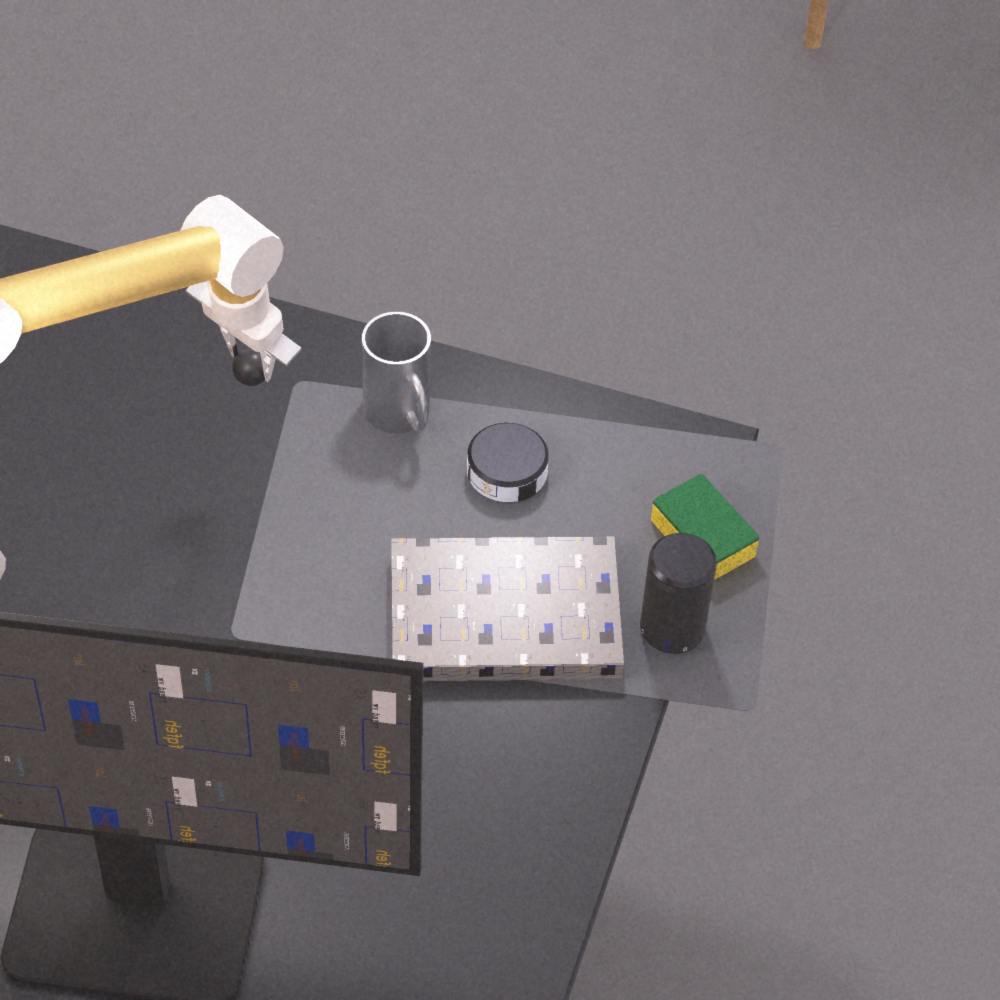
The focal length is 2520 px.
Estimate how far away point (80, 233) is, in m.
3.751
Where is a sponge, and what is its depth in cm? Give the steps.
Pixel: (706, 521)
Opposite edges: (670, 490), (739, 565)
Size in the image = sqrt((739 - 670)^2 + (565 - 490)^2) = 102 px
Physical size: about 10.6 cm
Depth = focal length * physical size / size in the image = 2520 * 10.6 / 102 = 261.9 cm
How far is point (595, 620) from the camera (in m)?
2.512
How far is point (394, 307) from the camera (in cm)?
368.3
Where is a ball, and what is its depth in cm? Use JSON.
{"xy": [248, 367], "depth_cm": 251.9}
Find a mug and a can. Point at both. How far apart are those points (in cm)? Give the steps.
Mug: pixel (396, 372), depth: about 260.0 cm
Can: pixel (507, 462), depth: about 261.7 cm
Gap across the image: about 14.7 cm
Depth gap = 261.7 - 260.0 = 1.7 cm
Total distance = sqrt(gap across the image^2 + depth gap^2) = sqrt(14.7^2 + 1.7^2) = 14.8 cm
